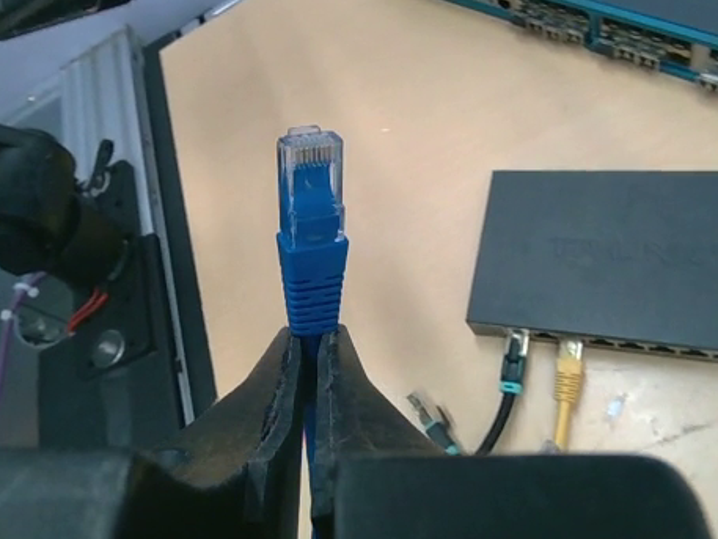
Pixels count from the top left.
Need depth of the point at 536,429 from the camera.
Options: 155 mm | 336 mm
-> 336 mm
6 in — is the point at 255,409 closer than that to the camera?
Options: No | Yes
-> Yes
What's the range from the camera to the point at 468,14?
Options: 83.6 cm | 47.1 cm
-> 47.1 cm
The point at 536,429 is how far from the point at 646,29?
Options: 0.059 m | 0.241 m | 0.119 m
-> 0.241 m
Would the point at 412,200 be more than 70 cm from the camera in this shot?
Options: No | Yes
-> No
